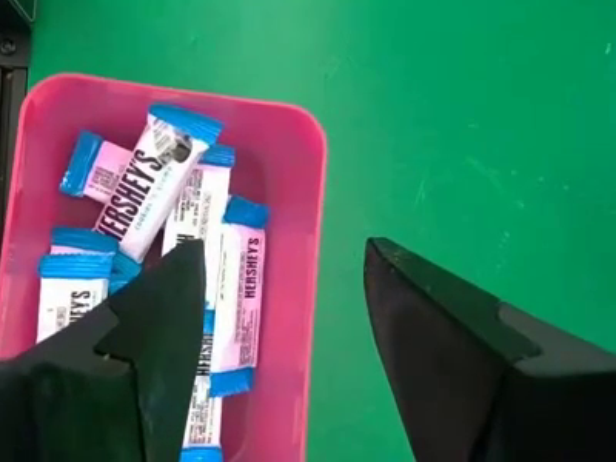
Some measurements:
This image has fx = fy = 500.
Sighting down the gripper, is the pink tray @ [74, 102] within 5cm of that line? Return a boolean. false
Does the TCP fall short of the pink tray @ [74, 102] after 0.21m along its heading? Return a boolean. false
